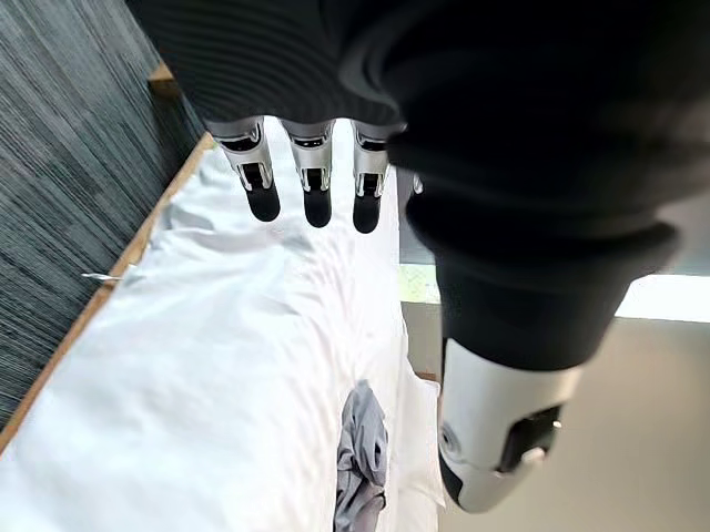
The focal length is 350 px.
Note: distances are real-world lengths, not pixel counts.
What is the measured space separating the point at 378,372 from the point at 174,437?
0.68 metres

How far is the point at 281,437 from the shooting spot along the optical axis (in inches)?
14.95

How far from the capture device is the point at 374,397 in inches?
29.61

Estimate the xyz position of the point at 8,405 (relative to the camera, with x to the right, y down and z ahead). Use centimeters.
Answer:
(-60.9, 20.4, 58.7)

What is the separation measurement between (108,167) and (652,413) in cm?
225.5

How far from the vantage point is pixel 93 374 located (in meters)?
0.35

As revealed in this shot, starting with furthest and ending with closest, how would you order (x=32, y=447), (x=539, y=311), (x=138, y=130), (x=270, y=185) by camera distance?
(x=138, y=130)
(x=32, y=447)
(x=270, y=185)
(x=539, y=311)

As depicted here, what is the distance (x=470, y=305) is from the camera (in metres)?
0.06

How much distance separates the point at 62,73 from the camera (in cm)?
59.3

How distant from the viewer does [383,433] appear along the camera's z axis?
0.71 m

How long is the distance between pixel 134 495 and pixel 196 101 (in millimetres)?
354

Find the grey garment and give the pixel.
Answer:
(361, 460)

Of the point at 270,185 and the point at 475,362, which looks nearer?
the point at 475,362

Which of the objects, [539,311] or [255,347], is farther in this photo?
[255,347]

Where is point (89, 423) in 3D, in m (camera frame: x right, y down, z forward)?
(-0.258, 0.130, 0.326)

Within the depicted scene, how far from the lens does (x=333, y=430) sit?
0.54m

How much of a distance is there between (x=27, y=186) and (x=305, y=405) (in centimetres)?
60.2

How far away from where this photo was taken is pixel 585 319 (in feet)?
0.19
